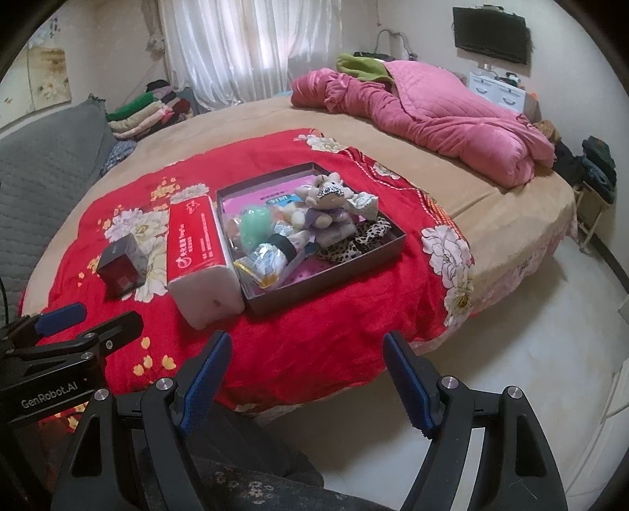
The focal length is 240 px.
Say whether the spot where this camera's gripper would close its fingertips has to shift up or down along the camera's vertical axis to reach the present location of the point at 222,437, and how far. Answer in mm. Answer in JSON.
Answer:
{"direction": "down", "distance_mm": 134}

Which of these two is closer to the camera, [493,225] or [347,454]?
[493,225]

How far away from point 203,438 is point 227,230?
0.27m

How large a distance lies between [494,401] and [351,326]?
0.22 m

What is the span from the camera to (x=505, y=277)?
0.41 metres

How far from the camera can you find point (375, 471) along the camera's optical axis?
492mm

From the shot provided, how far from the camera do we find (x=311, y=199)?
286 millimetres

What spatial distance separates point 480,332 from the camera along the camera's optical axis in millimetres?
715

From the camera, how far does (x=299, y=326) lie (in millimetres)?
278

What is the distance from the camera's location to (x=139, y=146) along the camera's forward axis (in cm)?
122.2

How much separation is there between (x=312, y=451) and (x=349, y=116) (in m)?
1.27

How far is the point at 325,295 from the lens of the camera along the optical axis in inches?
11.76

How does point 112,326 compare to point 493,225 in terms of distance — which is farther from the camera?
point 493,225

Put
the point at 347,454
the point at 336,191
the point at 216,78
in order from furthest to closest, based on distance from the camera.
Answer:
1. the point at 216,78
2. the point at 347,454
3. the point at 336,191

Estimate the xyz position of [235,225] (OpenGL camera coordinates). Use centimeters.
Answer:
(-10.6, 6.1, -33.3)

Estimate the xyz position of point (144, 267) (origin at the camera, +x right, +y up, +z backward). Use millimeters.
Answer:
(-305, 2, -373)

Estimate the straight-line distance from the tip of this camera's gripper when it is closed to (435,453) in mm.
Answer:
90

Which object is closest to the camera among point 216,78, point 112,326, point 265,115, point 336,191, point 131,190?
point 112,326

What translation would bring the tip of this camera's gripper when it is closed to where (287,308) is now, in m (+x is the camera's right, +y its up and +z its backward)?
(-0.029, -0.011, -0.162)

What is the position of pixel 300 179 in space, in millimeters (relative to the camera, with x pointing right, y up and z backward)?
(-22, 195, -506)

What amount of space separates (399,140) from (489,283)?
0.56 meters

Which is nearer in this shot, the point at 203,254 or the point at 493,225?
the point at 203,254

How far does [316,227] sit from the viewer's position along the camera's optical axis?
0.30 m

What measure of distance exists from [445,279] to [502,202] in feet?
0.98

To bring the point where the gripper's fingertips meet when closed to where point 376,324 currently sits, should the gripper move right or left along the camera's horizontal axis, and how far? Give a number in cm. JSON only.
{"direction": "right", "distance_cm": 8.0}

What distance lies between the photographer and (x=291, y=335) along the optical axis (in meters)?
0.27

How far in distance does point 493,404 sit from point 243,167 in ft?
2.23
